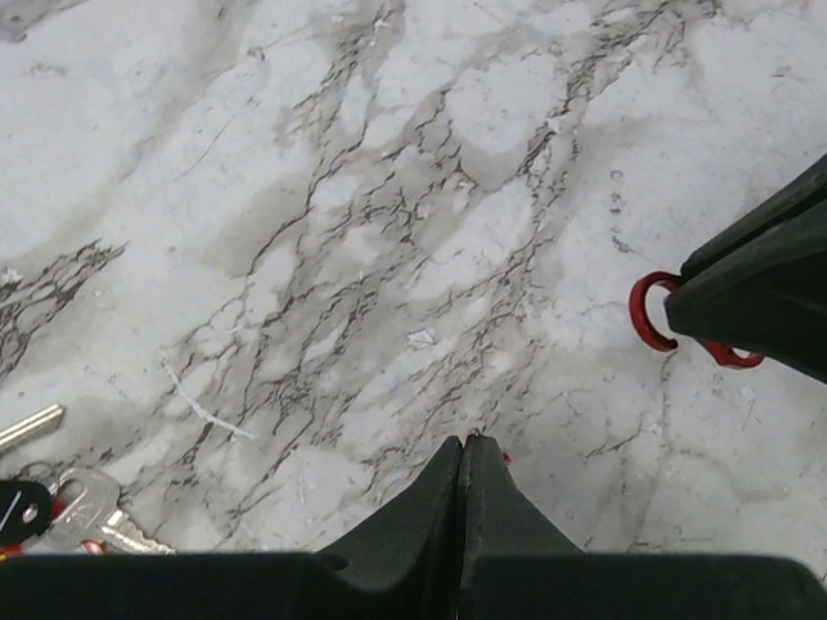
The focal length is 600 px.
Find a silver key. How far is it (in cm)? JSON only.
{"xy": [94, 516], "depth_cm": 19.4}
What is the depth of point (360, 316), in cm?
23.4
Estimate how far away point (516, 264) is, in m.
0.253
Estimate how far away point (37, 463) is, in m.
0.196
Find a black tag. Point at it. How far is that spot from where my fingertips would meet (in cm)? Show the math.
Where the fingertips would meet: pixel (466, 450), depth: about 14.9 cm
Black tag: pixel (25, 501), depth: about 18.7 cm
Forward = object depth - fingertip depth = 18.7 - 14.9 = 3.8 cm
Right of the fingertips: about -14.1 cm
Down from the fingertips: about 2.1 cm
Straight-line distance = sqrt(forward^2 + right^2 + down^2) = sqrt(3.8^2 + (-14.1)^2 + 2.1^2) = 14.8 cm
